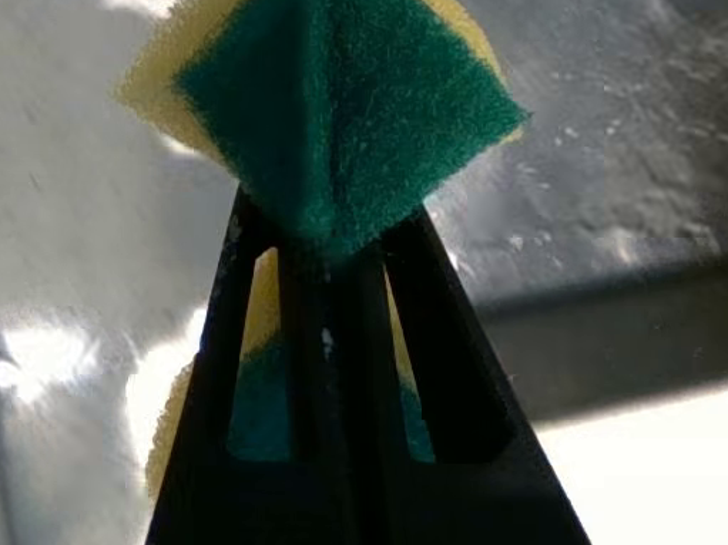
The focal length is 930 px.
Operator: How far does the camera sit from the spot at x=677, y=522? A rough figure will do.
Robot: 0.40 meters
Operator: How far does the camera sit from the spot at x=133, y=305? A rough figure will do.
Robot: 0.36 meters
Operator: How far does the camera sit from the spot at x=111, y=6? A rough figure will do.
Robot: 0.35 meters
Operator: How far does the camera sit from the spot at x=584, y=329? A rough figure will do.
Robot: 0.54 meters
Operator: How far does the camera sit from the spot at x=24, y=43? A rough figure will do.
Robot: 0.34 meters
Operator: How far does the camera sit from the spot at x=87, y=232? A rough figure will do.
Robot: 0.35 meters
